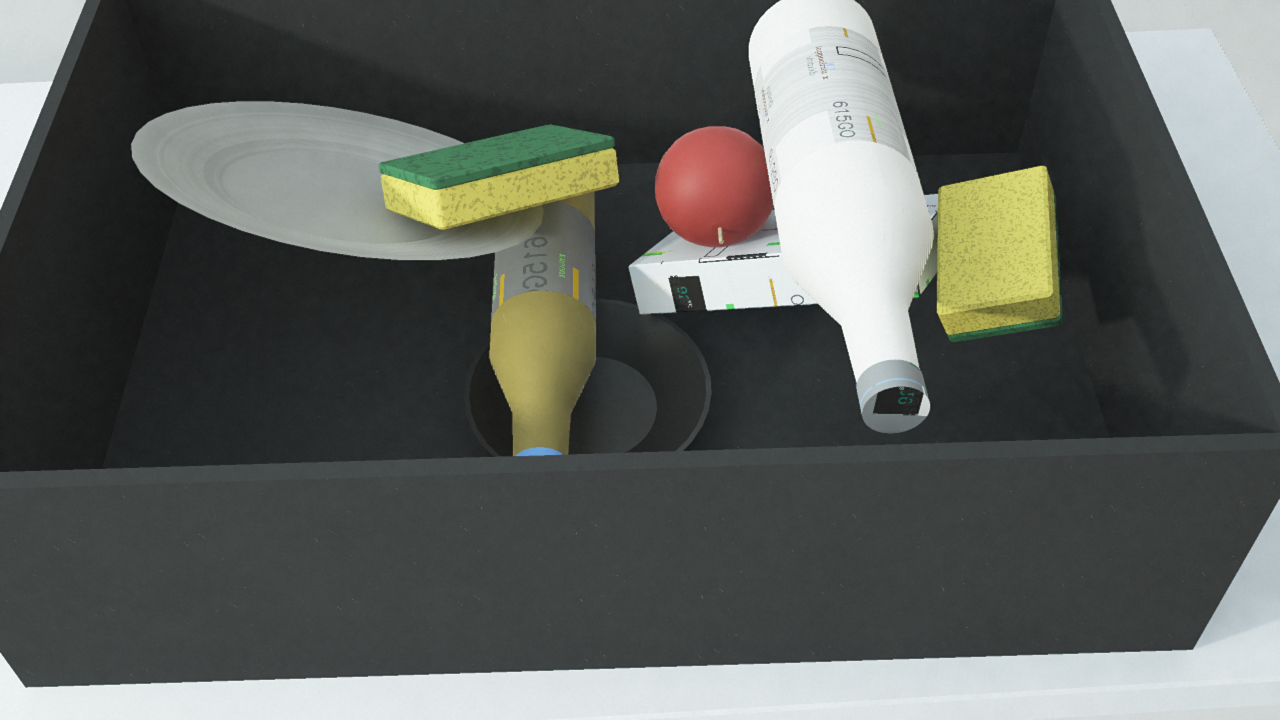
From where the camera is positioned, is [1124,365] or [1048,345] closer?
[1124,365]

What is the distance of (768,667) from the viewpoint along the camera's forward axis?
2.321ft

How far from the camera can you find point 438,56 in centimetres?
89.2

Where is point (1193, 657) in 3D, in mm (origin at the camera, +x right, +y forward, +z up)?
(284, 708, -153)

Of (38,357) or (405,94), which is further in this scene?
(405,94)

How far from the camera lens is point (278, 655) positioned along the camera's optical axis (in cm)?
68.8

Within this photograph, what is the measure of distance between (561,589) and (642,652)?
2.84 inches

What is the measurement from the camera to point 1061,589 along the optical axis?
663 mm

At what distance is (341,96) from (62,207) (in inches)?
8.72

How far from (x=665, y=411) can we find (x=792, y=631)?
17.2 cm

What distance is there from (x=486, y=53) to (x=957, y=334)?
0.36m

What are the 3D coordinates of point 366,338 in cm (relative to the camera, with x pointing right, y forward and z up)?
(-17.0, 85.8, 1.3)

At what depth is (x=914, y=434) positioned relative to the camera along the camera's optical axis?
802mm

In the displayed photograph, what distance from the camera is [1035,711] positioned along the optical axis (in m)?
0.71

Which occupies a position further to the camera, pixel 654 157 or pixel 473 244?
pixel 654 157

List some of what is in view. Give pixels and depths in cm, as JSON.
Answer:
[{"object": "sponge", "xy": [498, 175], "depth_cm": 73.1}]

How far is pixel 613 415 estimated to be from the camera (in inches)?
31.87

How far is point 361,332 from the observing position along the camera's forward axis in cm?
86.1
